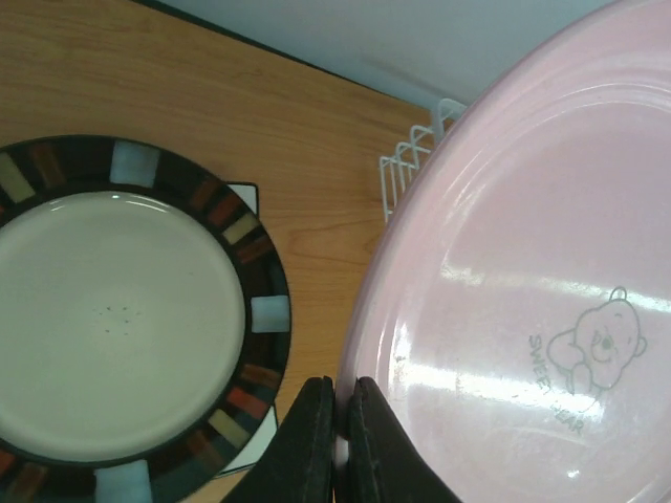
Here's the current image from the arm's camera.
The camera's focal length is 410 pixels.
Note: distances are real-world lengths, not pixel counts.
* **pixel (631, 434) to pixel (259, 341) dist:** 215mm
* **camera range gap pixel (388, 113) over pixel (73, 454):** 282mm
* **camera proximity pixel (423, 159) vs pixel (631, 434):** pixel (631, 434)
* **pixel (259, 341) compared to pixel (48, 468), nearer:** pixel (48, 468)
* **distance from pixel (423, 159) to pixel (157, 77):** 322mm
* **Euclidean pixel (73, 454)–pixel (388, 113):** 449mm
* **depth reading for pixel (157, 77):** 335mm
